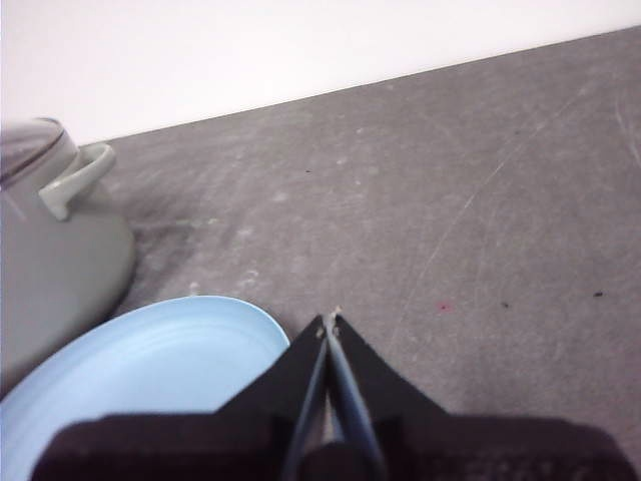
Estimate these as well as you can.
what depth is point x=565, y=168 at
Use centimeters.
About 38cm.
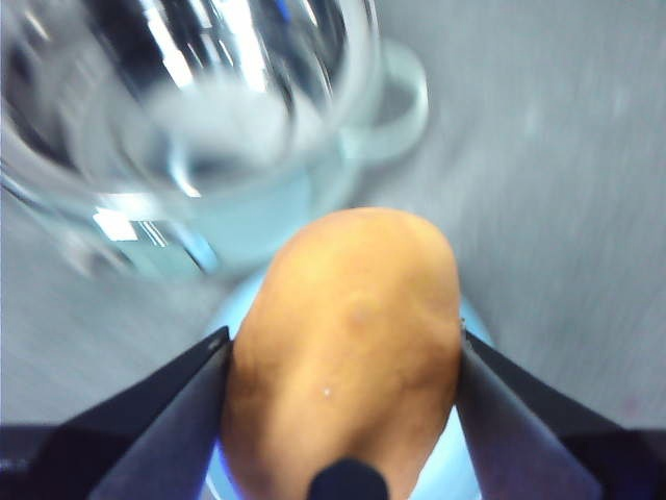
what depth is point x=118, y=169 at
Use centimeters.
About 34cm.
